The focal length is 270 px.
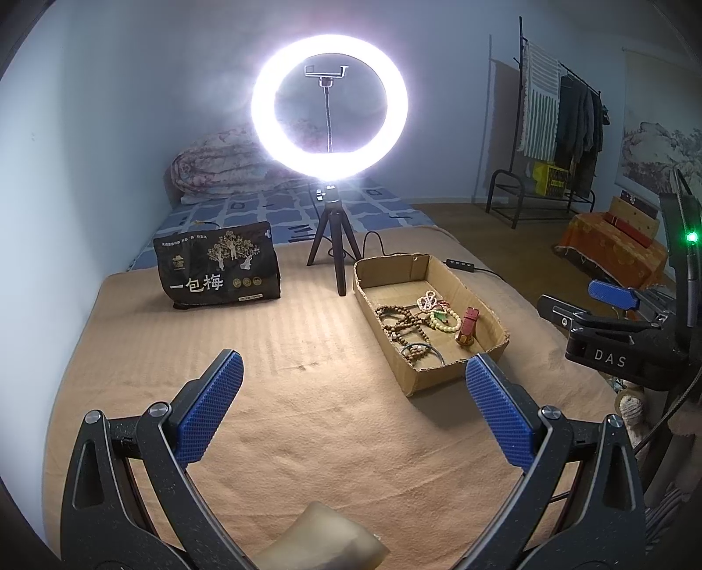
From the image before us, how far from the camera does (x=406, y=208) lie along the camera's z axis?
3.209ft

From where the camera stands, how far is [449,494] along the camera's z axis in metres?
0.210

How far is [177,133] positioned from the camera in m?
1.041

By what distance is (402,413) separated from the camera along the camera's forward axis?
30.7 centimetres

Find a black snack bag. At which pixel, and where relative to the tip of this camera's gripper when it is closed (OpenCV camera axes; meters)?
(217, 271), offset (-0.244, -0.043, 0.319)

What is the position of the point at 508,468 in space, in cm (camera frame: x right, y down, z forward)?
(18.9, 23.2, 22.4)

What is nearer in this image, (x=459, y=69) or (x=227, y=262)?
(x=227, y=262)

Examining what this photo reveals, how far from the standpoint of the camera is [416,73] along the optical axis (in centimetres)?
143.0

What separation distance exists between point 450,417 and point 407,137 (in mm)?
1844

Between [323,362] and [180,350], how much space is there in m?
0.242

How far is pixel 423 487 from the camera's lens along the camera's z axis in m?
0.222

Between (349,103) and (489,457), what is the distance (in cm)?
178.6

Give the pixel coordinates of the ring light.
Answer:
(329, 107)

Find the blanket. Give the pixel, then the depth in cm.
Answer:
(306, 438), 27.5 cm

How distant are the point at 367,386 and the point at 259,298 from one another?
0.266 m

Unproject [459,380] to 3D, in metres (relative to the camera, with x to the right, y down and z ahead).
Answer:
(0.154, 0.149, 0.345)

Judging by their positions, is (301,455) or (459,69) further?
(459,69)

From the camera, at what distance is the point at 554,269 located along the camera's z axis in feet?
4.075

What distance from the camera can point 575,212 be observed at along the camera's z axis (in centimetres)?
226.3

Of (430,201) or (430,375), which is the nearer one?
(430,375)
